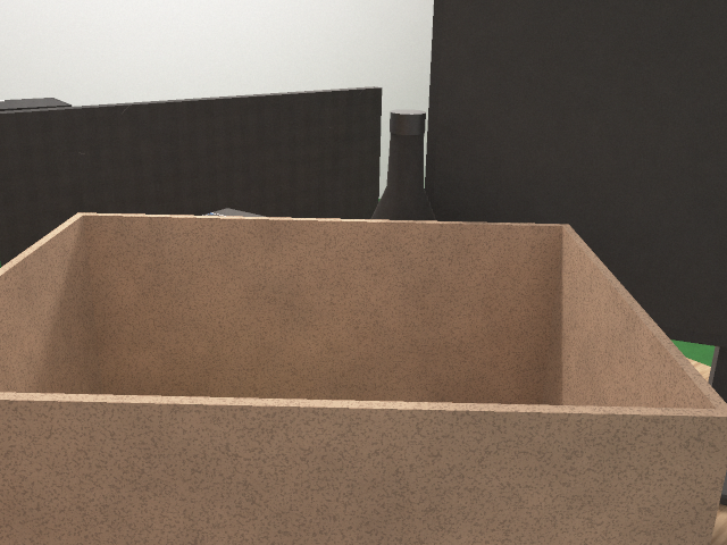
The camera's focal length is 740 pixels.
(1) What's the distance between the point at <683, 217> and the point at <0, 343>? In inches, please.
Solution: 21.0 inches.
(2) Along the viewing direction, how far away is the point at <63, 328>? In inches, please.
Solution: 22.3 inches.
(3) Please report the distance between the lens and the point at <61, 391>. In inches, please.
Solution: 22.3 inches.
(4) Where along the depth axis is the point at <16, 315>, counting from the camera? In inches, please.
Solution: 19.3 inches.
